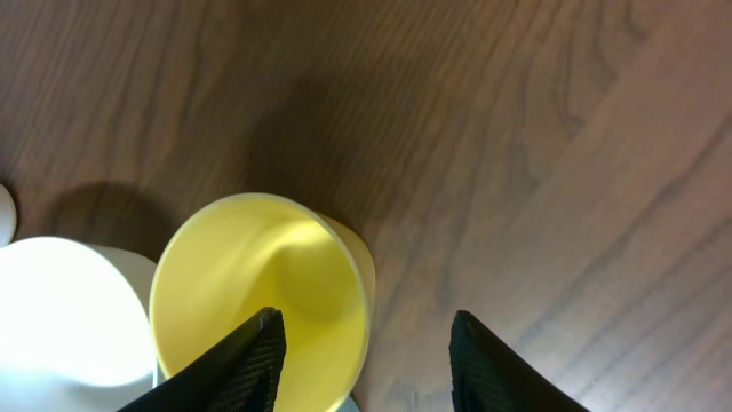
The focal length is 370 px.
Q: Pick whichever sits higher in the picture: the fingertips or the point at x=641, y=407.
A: The fingertips.
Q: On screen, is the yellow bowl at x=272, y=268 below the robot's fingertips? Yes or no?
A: No.
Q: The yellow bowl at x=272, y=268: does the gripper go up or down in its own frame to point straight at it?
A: down
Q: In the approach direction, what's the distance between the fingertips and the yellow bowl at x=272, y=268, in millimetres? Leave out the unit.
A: 83
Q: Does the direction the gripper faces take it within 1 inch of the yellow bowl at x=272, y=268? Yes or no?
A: No.
